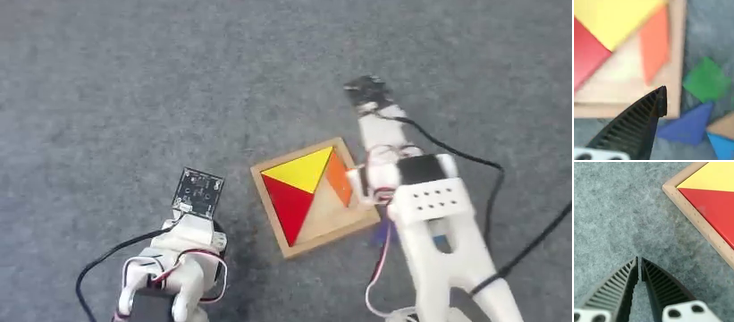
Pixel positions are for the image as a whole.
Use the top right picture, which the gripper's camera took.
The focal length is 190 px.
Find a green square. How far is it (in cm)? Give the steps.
Location: (706, 79)
Edge pixels: (695, 96), (720, 67)
Span in pixels = sqrt((720 - 695)**2 + (96 - 67)**2) = 38 px
Real span ~ 3.6 cm
Depth = focal length * real span / span in pixels = 190 * 3.6 / 38 = 18.0 cm
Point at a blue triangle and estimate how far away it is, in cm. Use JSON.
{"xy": [688, 123], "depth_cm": 18.1}
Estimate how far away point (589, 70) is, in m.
0.175
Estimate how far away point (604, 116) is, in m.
0.175
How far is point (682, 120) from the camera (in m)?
0.181
